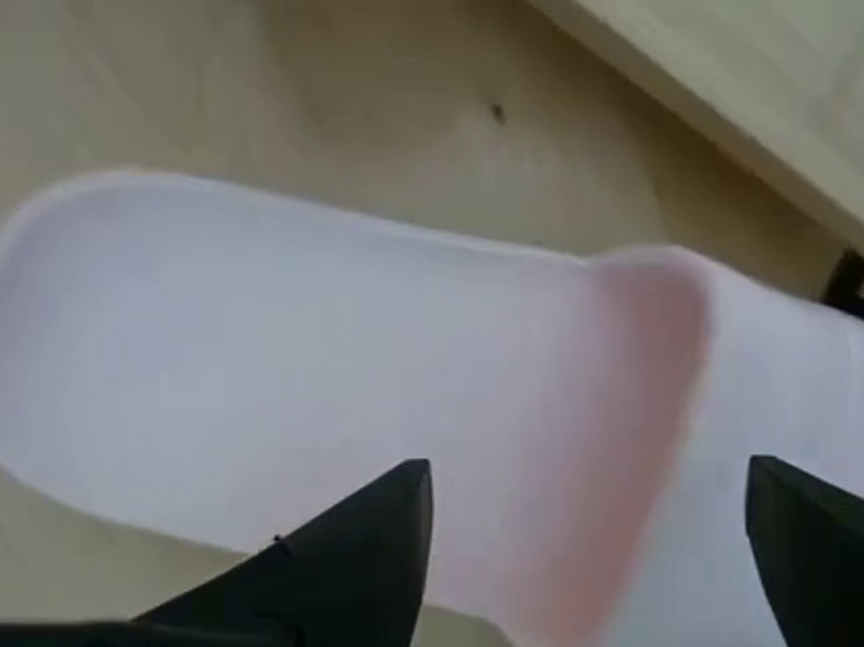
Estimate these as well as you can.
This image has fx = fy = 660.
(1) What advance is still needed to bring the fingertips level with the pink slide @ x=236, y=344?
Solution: 5.9 centimetres
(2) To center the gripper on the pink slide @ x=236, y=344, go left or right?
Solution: left
